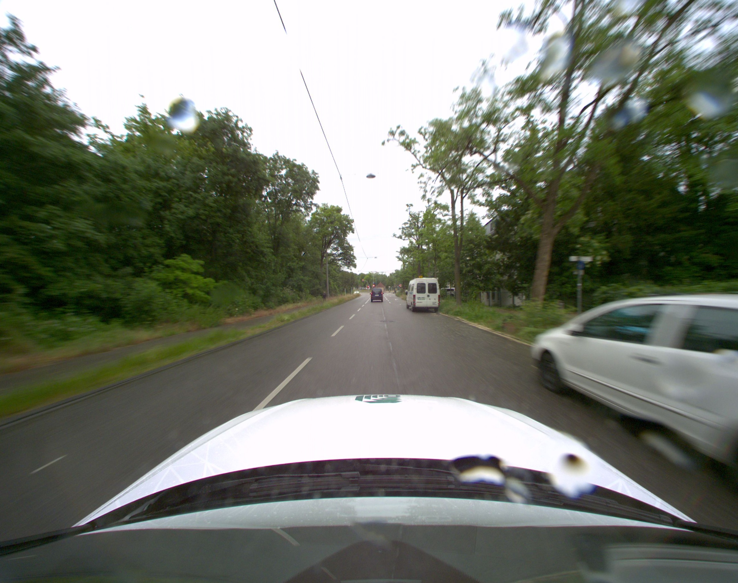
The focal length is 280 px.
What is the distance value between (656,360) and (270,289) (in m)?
29.8

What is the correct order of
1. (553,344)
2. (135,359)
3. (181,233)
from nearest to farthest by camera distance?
(553,344)
(135,359)
(181,233)

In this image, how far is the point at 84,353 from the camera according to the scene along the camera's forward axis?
862 centimetres

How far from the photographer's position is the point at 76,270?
12641mm

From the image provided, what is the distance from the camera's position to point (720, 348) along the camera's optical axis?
2265mm

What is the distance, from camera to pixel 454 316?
53.6 feet

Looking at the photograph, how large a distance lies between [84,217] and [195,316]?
6.45m

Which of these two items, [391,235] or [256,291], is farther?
[391,235]

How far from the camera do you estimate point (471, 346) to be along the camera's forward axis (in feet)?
25.2

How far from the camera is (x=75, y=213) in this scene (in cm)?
1238

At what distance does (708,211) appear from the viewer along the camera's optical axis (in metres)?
15.9

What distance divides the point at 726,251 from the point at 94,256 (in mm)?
33798

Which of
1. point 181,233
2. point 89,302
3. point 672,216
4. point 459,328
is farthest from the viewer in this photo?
point 181,233

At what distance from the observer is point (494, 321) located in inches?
476

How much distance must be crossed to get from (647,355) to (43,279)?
1922 centimetres

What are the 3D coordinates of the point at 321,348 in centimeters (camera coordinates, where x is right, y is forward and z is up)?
(-144, 748, -156)

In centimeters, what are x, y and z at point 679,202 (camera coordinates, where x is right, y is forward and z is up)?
(1522, 1378, 428)

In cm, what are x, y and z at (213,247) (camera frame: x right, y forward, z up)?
(-1306, 2241, 336)

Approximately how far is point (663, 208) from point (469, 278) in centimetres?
1474

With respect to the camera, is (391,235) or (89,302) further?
(391,235)

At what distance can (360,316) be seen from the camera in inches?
677

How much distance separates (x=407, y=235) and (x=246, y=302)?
20637 millimetres

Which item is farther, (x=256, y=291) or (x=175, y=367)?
(x=256, y=291)
